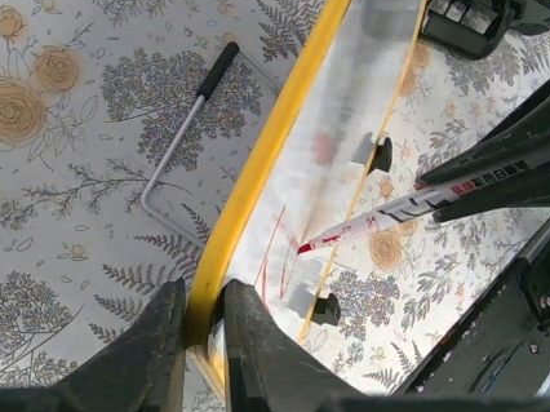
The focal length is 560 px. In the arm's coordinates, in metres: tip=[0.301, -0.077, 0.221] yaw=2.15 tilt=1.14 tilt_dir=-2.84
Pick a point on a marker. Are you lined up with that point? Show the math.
Marker: at (431, 198)
Spot straight below the gripper: (32, 315)
Offset right in the image ≈ 0.110 m
Offset up in the image ≈ 0.044 m
Image right, in the arm's axes = (cos(yaw), sin(yaw)) = (cos(2.15), sin(2.15)) = (-0.547, 0.837)
Image up, in the arm's axes = (-sin(yaw), cos(yaw)) = (-0.837, -0.547)
Move = offset right × image right + offset up × image up = 0.110 × (-0.547, 0.837) + 0.044 × (-0.837, -0.547) = (-0.097, 0.068) m
Goal = tip + move = (0.301, -0.077) + (-0.097, 0.068) = (0.204, -0.009) m
Distance to move = √((-0.097)² + 0.068²) = 0.118 m
Lined up (within 0.02 m)? 0.118 ≥ 0.02, so no
